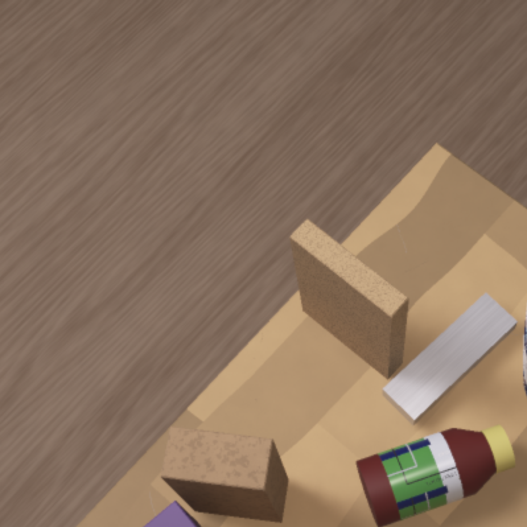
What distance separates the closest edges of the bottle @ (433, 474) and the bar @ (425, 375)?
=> 0.016 m
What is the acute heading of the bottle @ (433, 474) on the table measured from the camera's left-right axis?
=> 17 degrees
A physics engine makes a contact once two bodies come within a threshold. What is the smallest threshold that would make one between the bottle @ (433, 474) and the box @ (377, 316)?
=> 0.052 m
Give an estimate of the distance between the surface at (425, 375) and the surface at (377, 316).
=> 0.101 m
